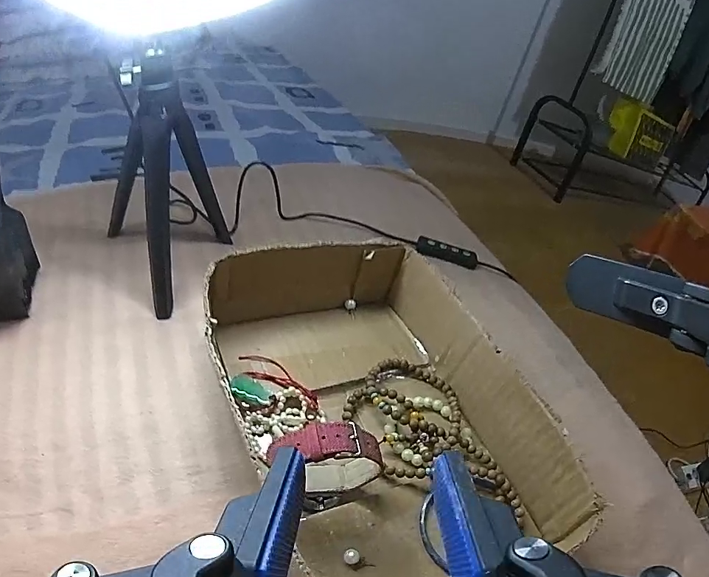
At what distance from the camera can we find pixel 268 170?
0.57 meters

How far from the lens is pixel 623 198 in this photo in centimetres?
208.5

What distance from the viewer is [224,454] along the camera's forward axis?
0.844 feet

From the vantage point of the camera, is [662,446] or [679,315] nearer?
[679,315]

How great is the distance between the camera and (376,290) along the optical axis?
1.265 ft

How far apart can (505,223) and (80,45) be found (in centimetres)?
132.2

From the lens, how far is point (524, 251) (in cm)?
131.2

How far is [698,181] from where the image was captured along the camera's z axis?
2.24 meters

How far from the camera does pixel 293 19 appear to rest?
4.584ft

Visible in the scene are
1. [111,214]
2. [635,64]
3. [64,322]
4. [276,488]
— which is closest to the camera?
[276,488]

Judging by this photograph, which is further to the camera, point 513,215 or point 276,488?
point 513,215

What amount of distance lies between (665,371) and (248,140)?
115.5cm

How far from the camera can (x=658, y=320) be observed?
0.375 feet

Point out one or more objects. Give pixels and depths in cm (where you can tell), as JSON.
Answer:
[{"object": "black tripod", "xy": [159, 175], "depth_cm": 31.2}, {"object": "red watch strap", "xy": [329, 440], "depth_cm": 21.5}, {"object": "green pendant", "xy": [250, 390], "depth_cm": 28.3}, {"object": "brown wooden bead necklace", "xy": [416, 397]}, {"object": "loose pearl", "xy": [351, 556], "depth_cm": 21.7}, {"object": "open cardboard box", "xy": [512, 397], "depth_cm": 28.4}]

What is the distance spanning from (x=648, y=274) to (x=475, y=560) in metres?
0.10

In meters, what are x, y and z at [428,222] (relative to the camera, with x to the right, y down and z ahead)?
(0.092, -0.084, 0.561)

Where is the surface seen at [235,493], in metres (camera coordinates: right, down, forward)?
(-0.071, 0.118, 0.239)

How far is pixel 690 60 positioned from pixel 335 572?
239.8cm
